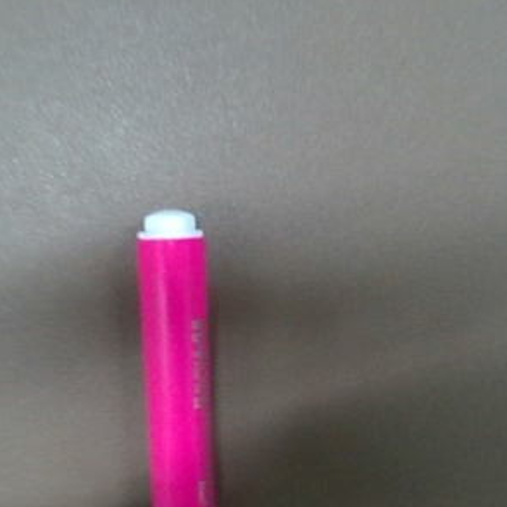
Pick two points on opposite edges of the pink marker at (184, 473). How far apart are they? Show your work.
Physical size ~ 1.4 cm
Edge pixels: (151, 475), (212, 472)
Size in pixels = sqrt((212 - 151)**2 + (475 - 472)**2) = 61 px
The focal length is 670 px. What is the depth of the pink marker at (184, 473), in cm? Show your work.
Depth = focal length * physical size / size in pixels = 670 * 1.4 / 61 = 15.4 cm
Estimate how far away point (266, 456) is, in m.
0.170
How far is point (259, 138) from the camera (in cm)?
15.7
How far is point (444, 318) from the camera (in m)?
0.165
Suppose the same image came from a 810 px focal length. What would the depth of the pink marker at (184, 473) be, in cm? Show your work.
Depth = focal length * physical size / size in pixels = 810 * 1.4 / 61 = 18.6 cm
